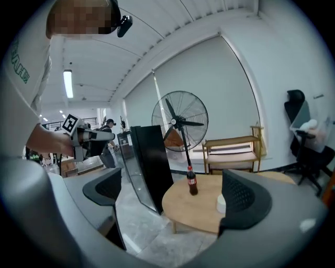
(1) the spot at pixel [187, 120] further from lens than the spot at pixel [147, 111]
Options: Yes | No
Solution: No
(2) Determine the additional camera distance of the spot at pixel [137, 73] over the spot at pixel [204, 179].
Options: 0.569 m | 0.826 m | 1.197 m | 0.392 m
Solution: 1.197 m
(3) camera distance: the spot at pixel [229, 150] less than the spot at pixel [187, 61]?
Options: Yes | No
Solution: Yes
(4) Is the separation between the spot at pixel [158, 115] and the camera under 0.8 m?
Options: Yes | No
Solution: No
